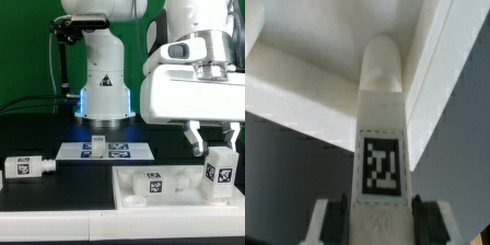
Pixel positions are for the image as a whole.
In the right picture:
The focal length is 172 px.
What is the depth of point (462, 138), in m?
0.182
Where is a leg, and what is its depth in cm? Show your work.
Location: (382, 109)
Endpoints: (356, 140), (406, 140)
Span in the image = 406 - 356 = 50 px
True span ≈ 2.4 cm
Distance = focal length · true span / span in the image = 172 · 2.4 / 50 = 8.3 cm
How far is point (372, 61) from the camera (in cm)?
12.7
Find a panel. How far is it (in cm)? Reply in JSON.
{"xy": [289, 98], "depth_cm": 14.1}
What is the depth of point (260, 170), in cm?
24.4
